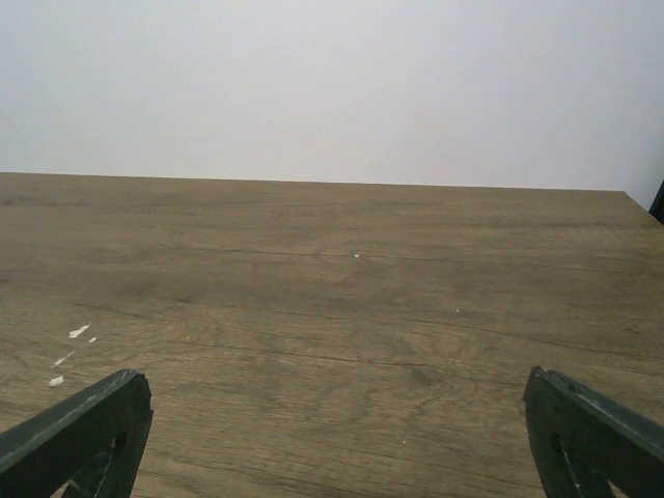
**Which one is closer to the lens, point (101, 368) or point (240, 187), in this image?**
Point (101, 368)

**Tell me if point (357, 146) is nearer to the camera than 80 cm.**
Yes

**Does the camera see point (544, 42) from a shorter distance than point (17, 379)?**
No

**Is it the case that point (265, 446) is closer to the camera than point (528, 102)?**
Yes

